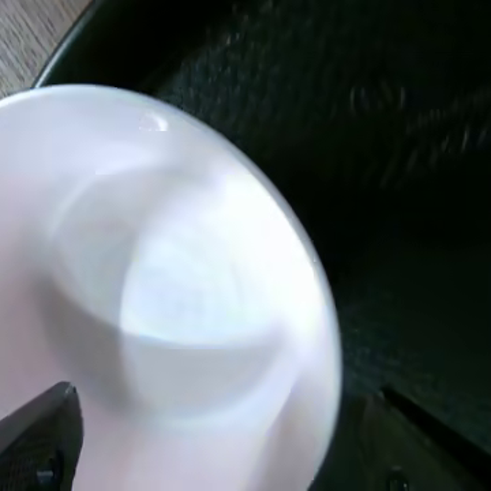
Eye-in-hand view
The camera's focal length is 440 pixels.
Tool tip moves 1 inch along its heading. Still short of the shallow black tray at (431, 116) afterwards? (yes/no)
yes
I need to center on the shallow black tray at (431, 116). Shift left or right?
right
